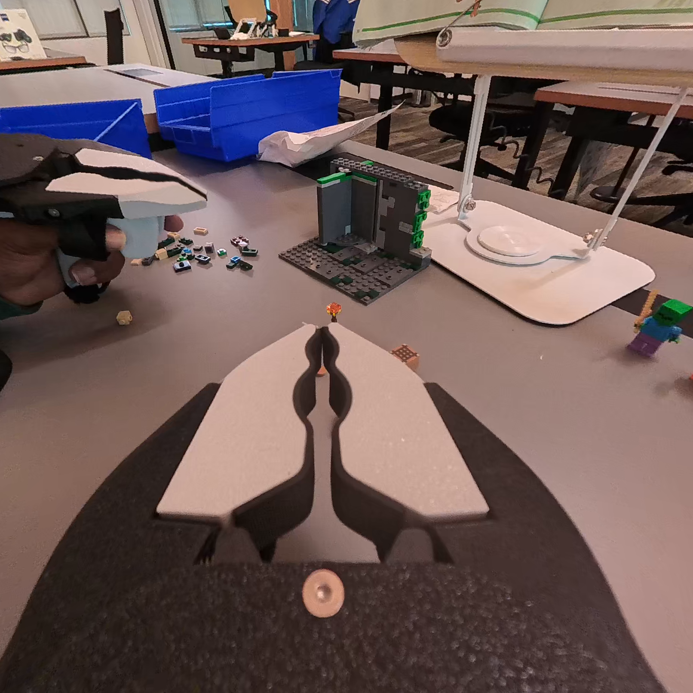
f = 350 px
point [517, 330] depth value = 29.1 cm
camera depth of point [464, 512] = 6.5 cm
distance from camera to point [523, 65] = 28.3 cm
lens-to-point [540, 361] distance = 26.5 cm
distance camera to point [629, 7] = 23.5 cm
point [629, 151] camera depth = 282.4 cm
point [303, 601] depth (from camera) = 4.8 cm
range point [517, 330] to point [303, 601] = 28.6 cm
